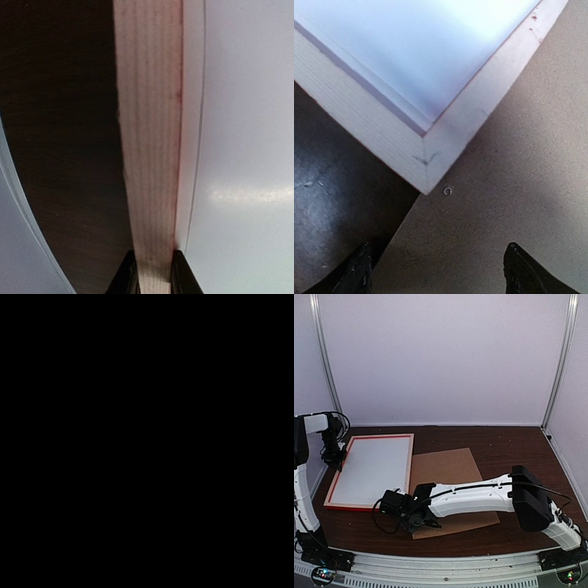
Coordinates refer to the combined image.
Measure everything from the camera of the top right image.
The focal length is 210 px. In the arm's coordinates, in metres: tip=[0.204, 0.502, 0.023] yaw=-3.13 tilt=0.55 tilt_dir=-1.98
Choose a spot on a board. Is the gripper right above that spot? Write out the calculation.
Board: at (531, 184)
Where the gripper would land: (436, 254)
Error right in the image ≈ 0.058 m
Error up in the image ≈ 0.032 m
Image right, in the arm's axes = (cos(yaw), sin(yaw)) = (cos(-3.13), sin(-3.13)) = (-1.000, -0.012)
Image up, in the arm's axes = (-sin(yaw), cos(yaw)) = (0.012, -1.000)
Move = error right × image right + error up × image up = 0.058 × (-1.000, -0.012) + 0.032 × (0.012, -1.000) = (-0.058, -0.033) m
Goal = tip + move = (0.204, 0.502) + (-0.058, -0.033) = (0.146, 0.469) m
Length of the move = √((-0.058)² + (-0.033)²) = 0.067 m
Lined up (within 0.02 m)? 0.067 ≥ 0.02, so no
